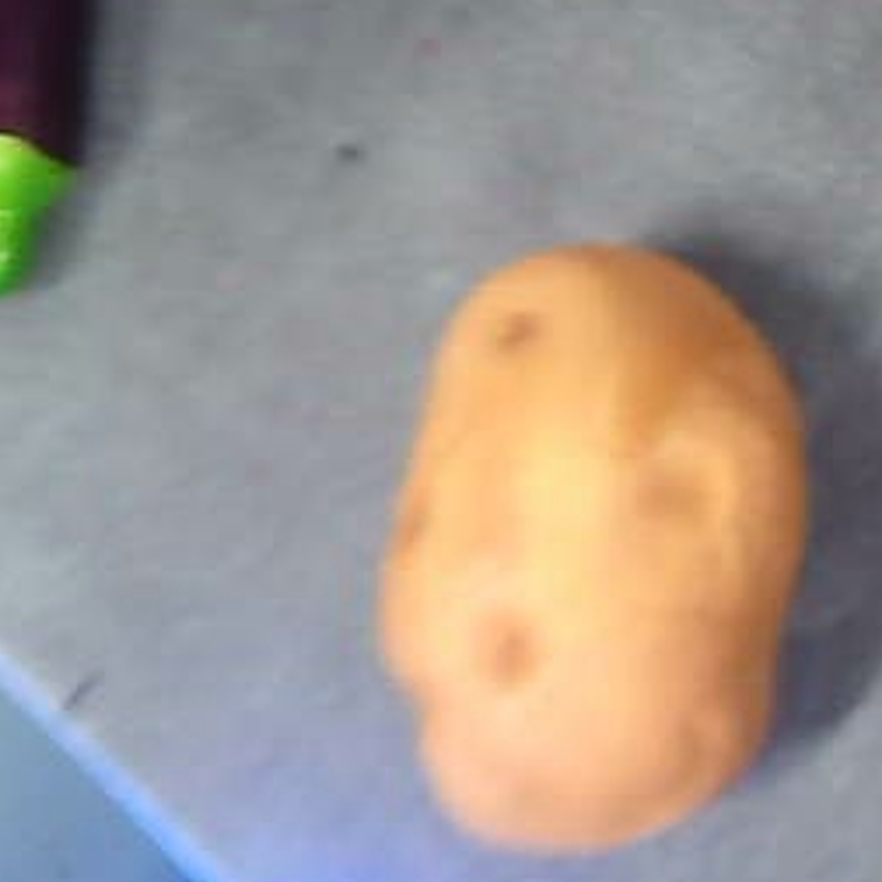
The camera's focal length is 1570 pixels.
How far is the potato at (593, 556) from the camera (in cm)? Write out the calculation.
Real size ≈ 9.2 cm
Edges: (535, 848), (654, 254)
Size in the image = √((654 − 535)² + (848 − 254)²) = 606 px
Distance = focal length × real size ÷ size in the image = 1570 × 9.2 ÷ 606 = 23.8 cm
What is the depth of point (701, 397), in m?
0.226
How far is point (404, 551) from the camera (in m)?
0.239
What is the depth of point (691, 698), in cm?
22.3
